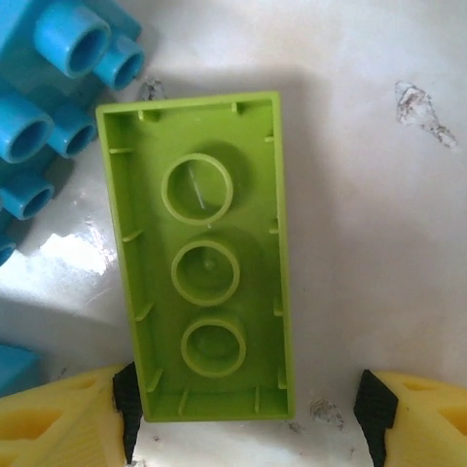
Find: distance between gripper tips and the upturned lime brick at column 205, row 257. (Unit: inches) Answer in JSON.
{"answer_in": 1.4}
